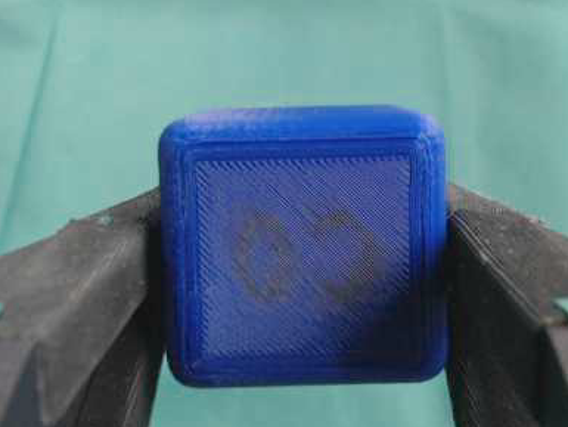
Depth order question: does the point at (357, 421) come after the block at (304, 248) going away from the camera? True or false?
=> True
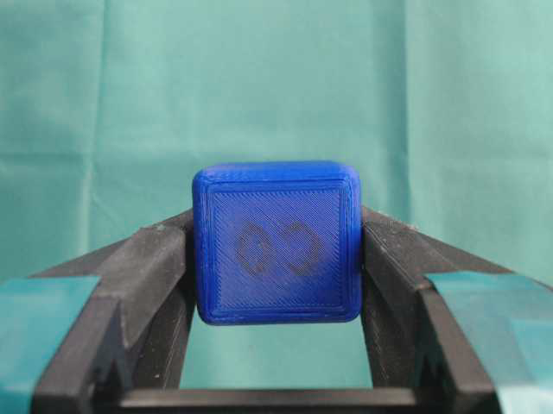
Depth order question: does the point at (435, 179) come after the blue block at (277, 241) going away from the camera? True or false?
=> True
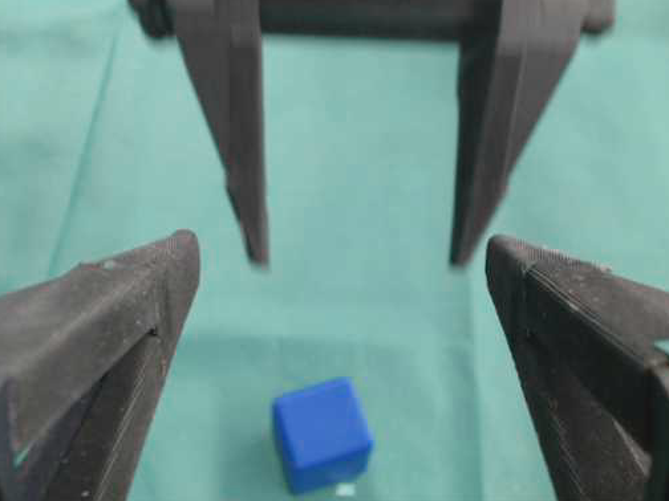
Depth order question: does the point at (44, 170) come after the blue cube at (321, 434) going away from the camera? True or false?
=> True
